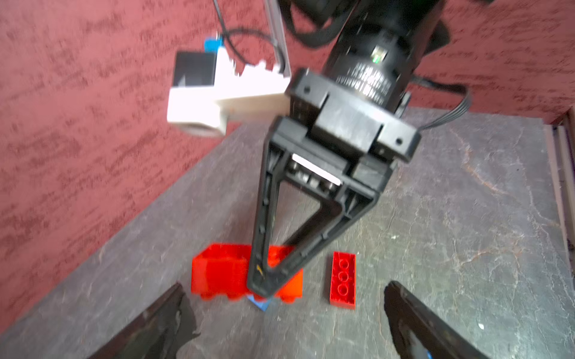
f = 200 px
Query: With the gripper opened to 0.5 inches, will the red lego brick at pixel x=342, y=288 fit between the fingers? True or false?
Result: False
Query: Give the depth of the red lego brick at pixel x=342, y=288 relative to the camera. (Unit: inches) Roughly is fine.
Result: 11 inches, roughly.
